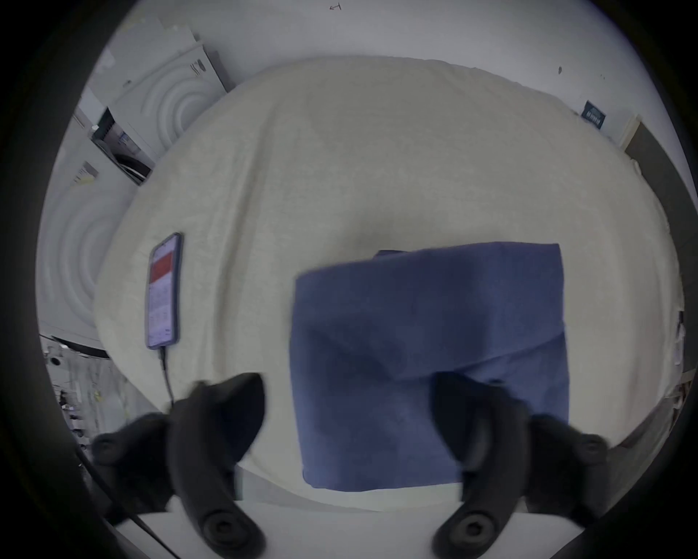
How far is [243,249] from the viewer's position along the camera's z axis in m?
0.23

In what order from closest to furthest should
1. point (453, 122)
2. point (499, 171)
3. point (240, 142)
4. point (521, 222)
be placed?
point (521, 222) → point (499, 171) → point (453, 122) → point (240, 142)

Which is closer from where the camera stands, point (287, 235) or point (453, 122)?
point (287, 235)

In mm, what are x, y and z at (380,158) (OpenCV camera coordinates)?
(40, -158, 236)

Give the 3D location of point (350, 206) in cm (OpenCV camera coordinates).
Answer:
(0.1, -8.3, 22.1)

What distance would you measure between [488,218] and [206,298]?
351 millimetres

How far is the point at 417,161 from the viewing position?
229mm

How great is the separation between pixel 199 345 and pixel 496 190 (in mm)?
422

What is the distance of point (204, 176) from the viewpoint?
0.29m

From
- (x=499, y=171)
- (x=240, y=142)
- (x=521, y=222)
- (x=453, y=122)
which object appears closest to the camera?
(x=521, y=222)

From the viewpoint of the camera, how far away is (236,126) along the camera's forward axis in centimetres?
33.2

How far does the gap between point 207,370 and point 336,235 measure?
0.22m

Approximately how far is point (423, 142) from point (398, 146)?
38 mm

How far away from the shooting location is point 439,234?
19.7 cm

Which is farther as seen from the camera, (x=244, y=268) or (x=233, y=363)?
(x=244, y=268)

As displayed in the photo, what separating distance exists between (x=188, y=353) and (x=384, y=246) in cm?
28.0

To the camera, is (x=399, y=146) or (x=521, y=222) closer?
(x=521, y=222)

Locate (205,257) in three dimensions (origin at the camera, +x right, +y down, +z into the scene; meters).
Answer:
(-0.196, -0.031, 0.235)

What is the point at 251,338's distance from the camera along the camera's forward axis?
197 millimetres

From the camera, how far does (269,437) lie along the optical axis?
16.5cm

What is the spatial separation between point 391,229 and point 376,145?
13.8 centimetres

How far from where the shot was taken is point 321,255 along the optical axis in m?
0.21

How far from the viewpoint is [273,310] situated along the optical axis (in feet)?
0.66
